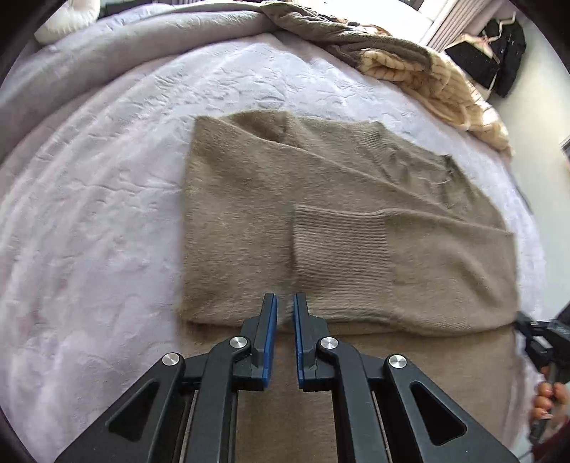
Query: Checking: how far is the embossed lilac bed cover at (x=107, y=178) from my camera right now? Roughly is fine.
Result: 14 centimeters.
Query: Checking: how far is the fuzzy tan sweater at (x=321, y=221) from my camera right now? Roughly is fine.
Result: 15 centimeters.
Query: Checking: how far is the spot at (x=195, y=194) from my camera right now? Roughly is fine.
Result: 14 centimeters.
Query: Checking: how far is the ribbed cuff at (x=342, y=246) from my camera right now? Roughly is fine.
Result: 15 centimeters.
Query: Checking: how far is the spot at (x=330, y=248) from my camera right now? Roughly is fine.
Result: 14 centimeters.
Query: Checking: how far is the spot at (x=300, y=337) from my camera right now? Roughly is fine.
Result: 8 centimeters.
